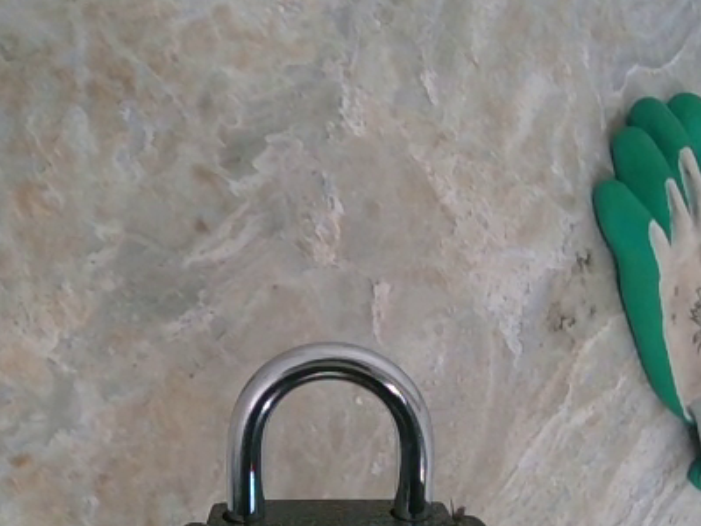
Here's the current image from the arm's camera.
Distance, the silver shackle at [325, 370] to the surface at [623, 169]?
29.4 cm
Is the silver shackle at [325, 370] in excess of 20 cm from the lens? Answer yes or no.
No
Find the real distance, not the image one, between the surface at [652, 44] and the surface at [337, 388].
25.3 cm
Work out how far the surface at [668, 123] is from the camera's viewpoint.
34.4 cm
Which is at a greater distance from the camera, the surface at [337, 388] or the surface at [652, 44]?
The surface at [652, 44]
Depth of the surface at [221, 109] from the viewer?
23.8 cm
Tell me the distance from the viewpoint to the surface at [623, 169].
34.5 cm
